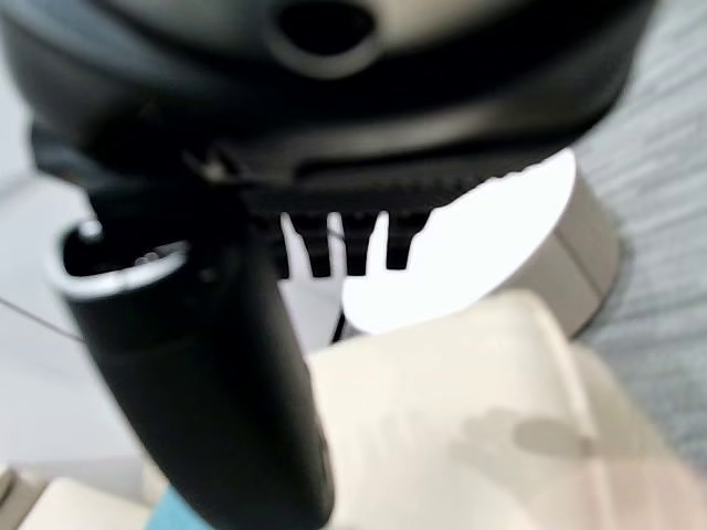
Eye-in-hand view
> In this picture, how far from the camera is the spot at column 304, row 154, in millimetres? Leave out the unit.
53
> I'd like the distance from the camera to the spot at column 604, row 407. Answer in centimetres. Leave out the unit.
21.2
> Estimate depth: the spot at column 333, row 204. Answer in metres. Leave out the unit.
0.075
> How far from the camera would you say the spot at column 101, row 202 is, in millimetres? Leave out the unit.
55
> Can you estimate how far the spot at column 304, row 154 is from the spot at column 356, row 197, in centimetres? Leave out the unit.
2.1
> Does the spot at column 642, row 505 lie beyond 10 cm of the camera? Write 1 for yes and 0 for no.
1
